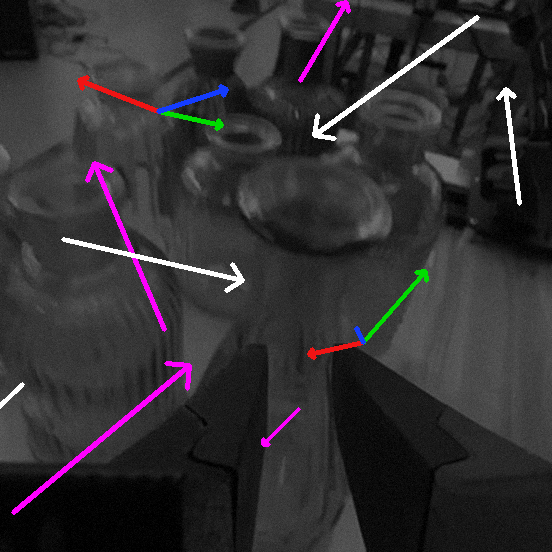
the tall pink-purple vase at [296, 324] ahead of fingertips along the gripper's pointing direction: 13 mm.
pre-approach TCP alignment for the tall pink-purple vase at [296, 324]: 2 mm to the left, 5 mm up.
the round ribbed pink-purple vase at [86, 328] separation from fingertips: 67 mm.
